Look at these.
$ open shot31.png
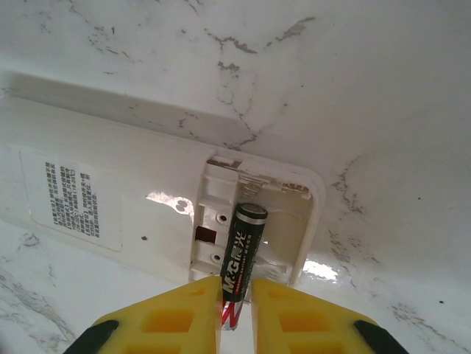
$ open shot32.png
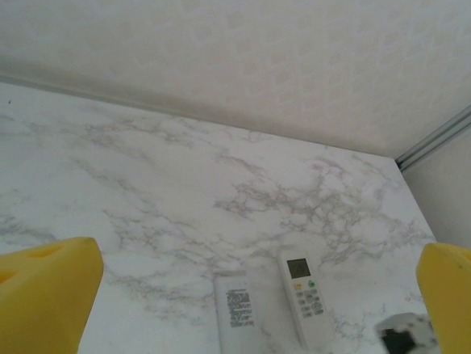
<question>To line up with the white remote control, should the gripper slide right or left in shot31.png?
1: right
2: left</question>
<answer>2</answer>
